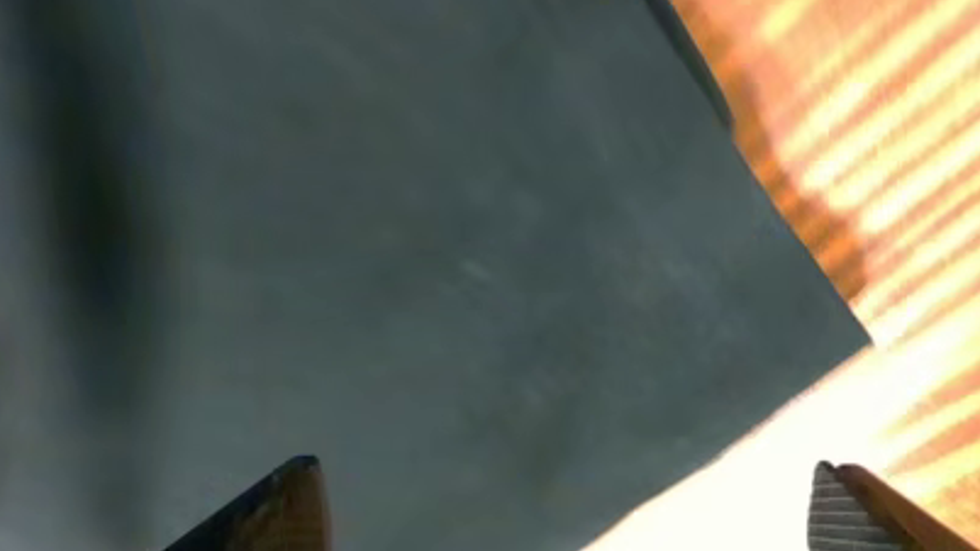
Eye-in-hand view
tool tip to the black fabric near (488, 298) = 8 cm
